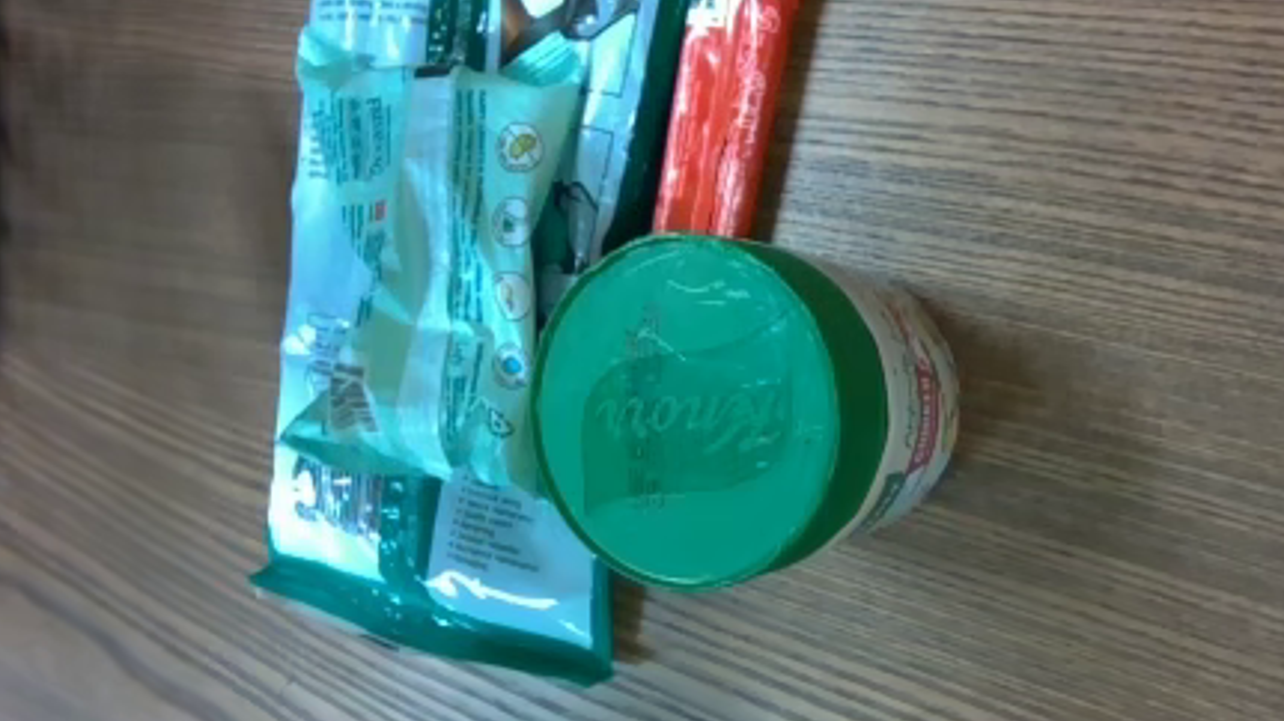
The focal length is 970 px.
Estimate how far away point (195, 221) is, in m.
0.348
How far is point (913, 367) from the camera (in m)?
0.198
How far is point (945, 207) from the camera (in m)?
0.234
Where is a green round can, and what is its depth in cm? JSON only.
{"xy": [743, 400], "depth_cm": 17.1}
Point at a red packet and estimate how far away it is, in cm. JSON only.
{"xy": [698, 159], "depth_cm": 24.9}
